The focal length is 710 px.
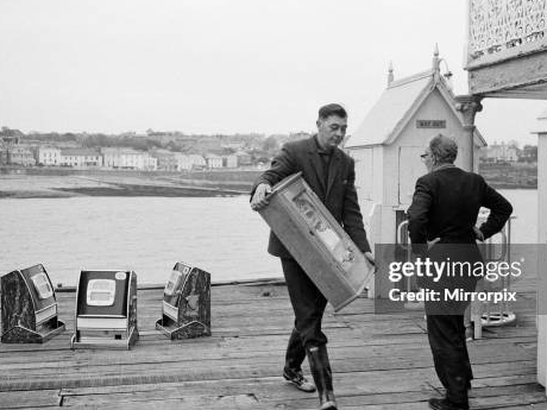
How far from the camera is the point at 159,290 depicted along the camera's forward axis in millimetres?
9395

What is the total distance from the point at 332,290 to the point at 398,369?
1.64 metres

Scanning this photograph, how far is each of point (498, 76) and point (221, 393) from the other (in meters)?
3.58

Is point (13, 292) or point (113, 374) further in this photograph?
point (13, 292)

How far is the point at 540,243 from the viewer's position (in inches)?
198

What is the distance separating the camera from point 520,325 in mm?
7262

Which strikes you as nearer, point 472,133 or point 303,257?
point 303,257

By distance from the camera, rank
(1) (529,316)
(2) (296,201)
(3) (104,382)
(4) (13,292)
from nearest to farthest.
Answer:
(2) (296,201) → (3) (104,382) → (4) (13,292) → (1) (529,316)

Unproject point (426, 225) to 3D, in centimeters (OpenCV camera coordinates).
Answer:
(97, 13, 445)

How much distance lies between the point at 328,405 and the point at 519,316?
4.00m

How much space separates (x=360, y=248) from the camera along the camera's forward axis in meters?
4.69

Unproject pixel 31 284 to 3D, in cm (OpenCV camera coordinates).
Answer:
(-219, 72, 654)

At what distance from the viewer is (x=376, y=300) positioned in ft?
27.5

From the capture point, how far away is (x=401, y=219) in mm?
8528

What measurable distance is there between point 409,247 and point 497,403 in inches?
133

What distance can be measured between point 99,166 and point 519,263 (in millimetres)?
74819

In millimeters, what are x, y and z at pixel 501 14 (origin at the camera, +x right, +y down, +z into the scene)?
(1972, -1648, 6018)

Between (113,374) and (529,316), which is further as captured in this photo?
(529,316)

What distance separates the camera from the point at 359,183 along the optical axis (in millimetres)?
9164

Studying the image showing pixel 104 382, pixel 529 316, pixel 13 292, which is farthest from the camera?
pixel 529 316

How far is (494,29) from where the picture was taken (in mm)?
6111

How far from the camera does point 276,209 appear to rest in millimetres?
4302

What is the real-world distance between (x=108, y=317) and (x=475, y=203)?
11.2ft
